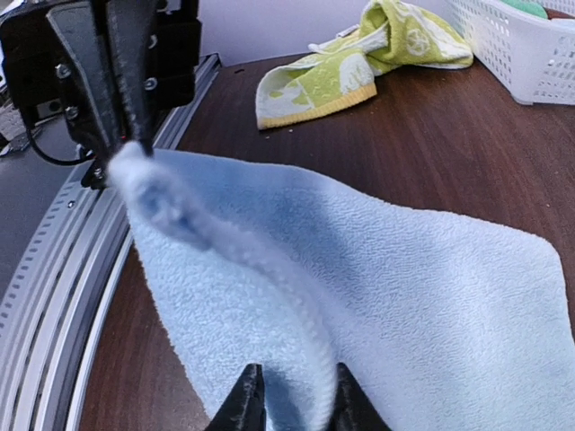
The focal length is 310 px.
which nearer the surface at (x=185, y=304) or the surface at (x=104, y=335): the surface at (x=185, y=304)
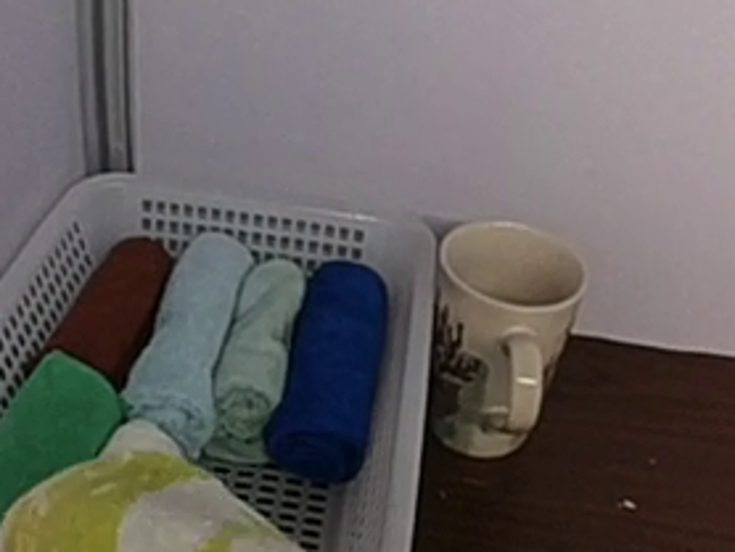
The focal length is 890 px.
which nearer the surface at (x=503, y=133) or the surface at (x=532, y=365): the surface at (x=532, y=365)
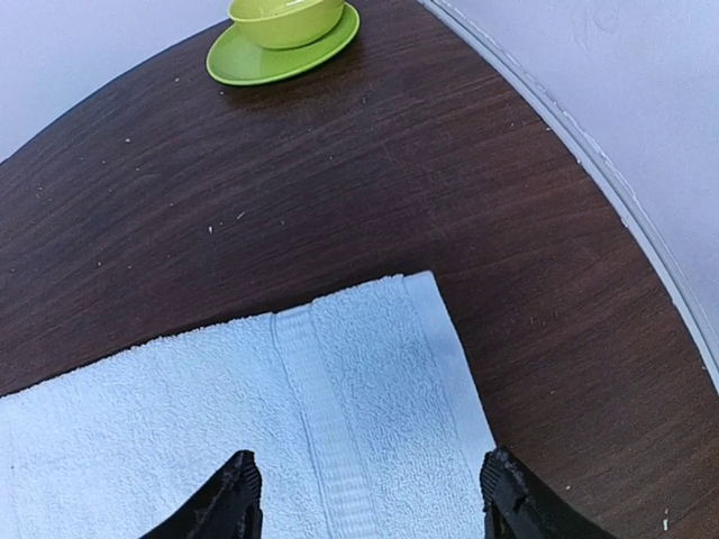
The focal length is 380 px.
which nearer the surface at (x=152, y=522) or the surface at (x=394, y=107): the surface at (x=152, y=522)
